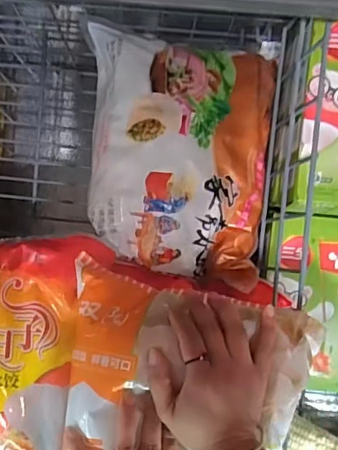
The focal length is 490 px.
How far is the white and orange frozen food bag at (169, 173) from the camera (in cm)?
56.0
